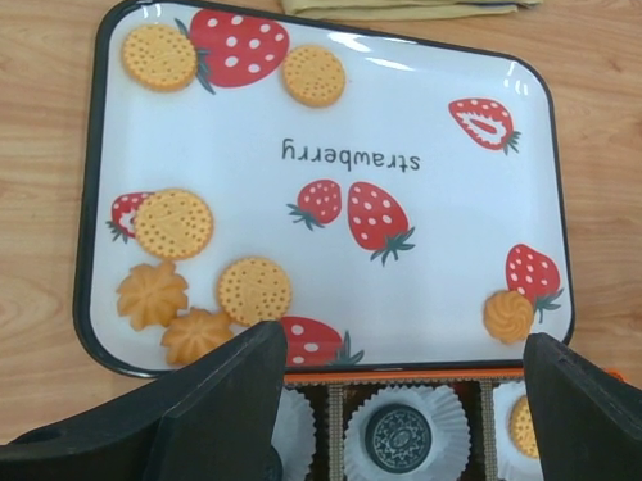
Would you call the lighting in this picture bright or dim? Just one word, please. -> Bright
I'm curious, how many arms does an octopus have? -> Eight arms
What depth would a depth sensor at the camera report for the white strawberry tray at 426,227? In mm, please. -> 425
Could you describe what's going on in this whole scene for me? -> A white tray with a dark rim and strawberry pictures sits on a wood-grain surface, with several golden cookies spread around on it. Below it is part of a divided box with treats in pleated paper cups, including a dark round cookie. Two black gripper fingers reach in from the bottom, and a folded yellowish cloth lies at the top.
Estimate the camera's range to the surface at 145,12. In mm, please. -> 416
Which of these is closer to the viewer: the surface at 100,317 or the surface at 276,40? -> surface at 100,317
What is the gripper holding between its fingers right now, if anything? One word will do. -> Nothing
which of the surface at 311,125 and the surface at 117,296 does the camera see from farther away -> surface at 311,125
